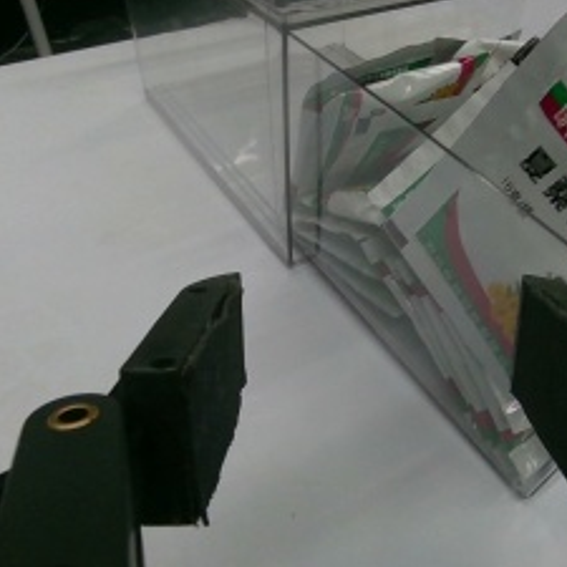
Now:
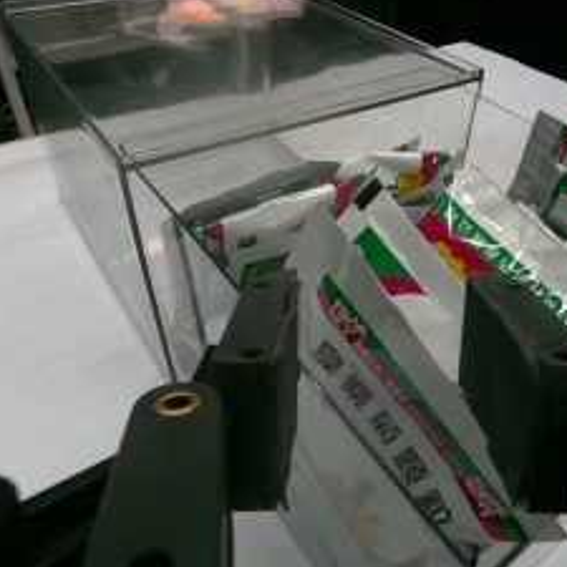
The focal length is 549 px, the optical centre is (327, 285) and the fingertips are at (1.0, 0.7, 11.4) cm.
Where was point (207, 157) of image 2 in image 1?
[350, 26]
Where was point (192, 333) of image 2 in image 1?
[310, 211]
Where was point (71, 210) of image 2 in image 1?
[162, 108]
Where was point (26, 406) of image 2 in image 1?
[151, 276]
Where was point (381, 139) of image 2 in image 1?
[485, 30]
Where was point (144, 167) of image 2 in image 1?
[302, 29]
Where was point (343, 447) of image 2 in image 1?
[539, 249]
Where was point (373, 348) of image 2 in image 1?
out of view
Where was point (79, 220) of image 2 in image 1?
[172, 117]
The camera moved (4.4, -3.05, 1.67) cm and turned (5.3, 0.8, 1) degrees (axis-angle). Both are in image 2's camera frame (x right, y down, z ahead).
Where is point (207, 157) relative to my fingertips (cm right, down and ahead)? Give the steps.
Same point in image 1: (350, 26)
Lens distortion: small
Without the rotation = (350, 26) rotated by (-5.3, -0.8, -1) degrees = (338, 85)
Disparity in x = 338 - 207 = 131 px
Pixels from centre = 338 - 327 = 11 px
Depth = (focal length × move right - pixels from centre × move ahead) / disparity = (549 × 4.4 - 11 × 1.67) / 131 = (2415.6 - 18.37) / 131 = 2397.23 / 131 = 18.3 cm
Right of the camera = (x - centre x) × depth / focal length = (207 - 327) × 18.3 / 549 = -4.0 cm
Down from the camera = (y - centre y) × depth / focal length = (157 - 285) × 18.3 / 549 = -4.3 cm
From the fingertips = (right, down, depth) - fingertips = (-4.0, -4.3, 18.3) - (1.0, 0.7, 11.4) = (-5.0, -5.0, 6.9) cm
Is that point where the fingertips would close? no
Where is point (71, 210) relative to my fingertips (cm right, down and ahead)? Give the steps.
Same point in image 1: (162, 108)
Lens distortion: small
Without the rotation = (162, 108) rotated by (-5.3, -0.8, -1) degrees = (155, 165)
Disparity in x = 155 - 71 = 84 px
Pixels from centre = 155 - 327 = -172 px
Depth = (focal length × move right - pixels from centre × move ahead) / disparity = (549 × 4.4 - (-172) × 1.67) / 84 = (2415.6 - (-287.24)) / 84 = 2702.84 / 84 = 32.2 cm
Right of the camera = (x - centre x) × depth / focal length = (71 - 327) × 32.2 / 549 = -15.0 cm
Down from the camera = (y - centre y) × depth / focal length = (210 - 285) × 32.2 / 549 = -4.4 cm
From the fingertips = (right, down, depth) - fingertips = (-15.0, -4.4, 32.2) - (1.0, 0.7, 11.4) = (-16.0, -5.1, 20.8) cm
Is that point where the fingertips would close? no
